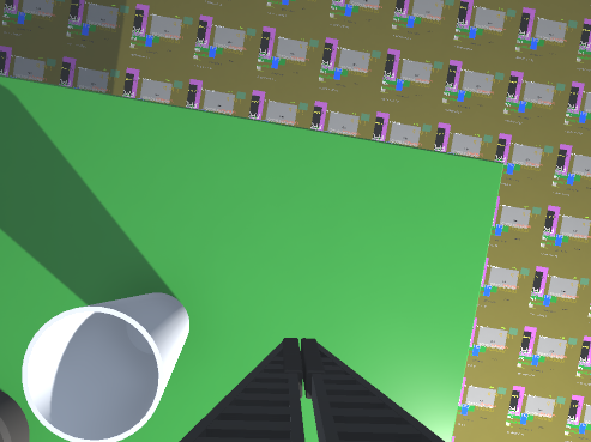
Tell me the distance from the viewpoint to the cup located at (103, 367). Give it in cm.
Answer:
20.2 cm.
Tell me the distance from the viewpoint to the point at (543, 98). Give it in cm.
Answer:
106.0 cm.
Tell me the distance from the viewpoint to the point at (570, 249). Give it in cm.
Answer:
105.2 cm.
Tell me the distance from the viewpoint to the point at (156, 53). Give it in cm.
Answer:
97.5 cm.
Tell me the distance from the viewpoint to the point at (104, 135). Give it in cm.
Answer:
24.6 cm.
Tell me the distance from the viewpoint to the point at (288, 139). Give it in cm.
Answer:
25.7 cm.
